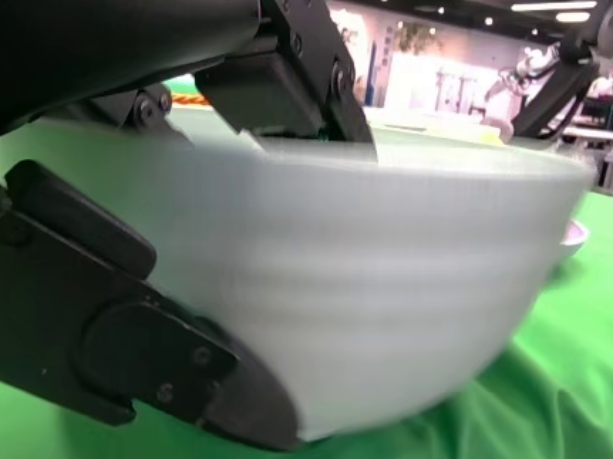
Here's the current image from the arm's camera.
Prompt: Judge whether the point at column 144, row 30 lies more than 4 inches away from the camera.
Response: No

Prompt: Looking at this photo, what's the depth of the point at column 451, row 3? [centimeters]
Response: Roughly 590.7 centimeters

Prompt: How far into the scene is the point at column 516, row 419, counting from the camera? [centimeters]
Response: Roughly 21.9 centimeters

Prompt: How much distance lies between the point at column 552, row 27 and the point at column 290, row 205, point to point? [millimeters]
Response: Roughly 6708 millimeters

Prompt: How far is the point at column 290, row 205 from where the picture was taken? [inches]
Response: Roughly 3.8 inches

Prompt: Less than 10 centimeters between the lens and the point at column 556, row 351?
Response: No

